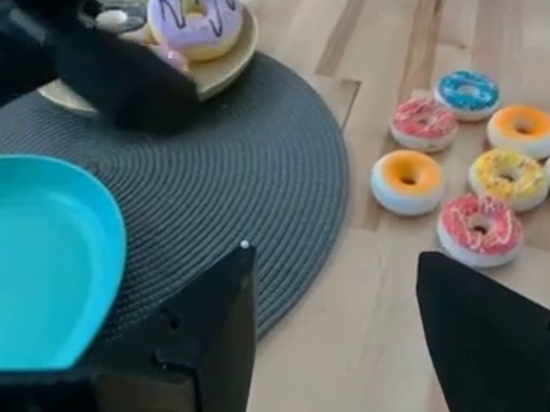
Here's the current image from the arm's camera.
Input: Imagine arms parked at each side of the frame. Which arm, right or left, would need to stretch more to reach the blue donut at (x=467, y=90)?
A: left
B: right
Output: A
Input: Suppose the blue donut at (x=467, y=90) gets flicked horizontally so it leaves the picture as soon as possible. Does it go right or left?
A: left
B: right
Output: B
